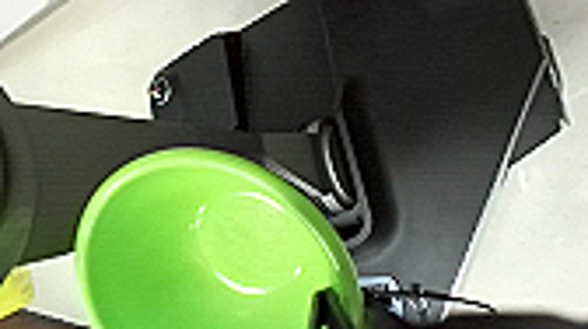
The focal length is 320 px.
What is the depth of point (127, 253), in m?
0.162
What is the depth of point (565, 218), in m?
0.570
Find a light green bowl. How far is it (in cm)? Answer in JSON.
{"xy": [218, 239], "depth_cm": 18.1}
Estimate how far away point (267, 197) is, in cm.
15.8
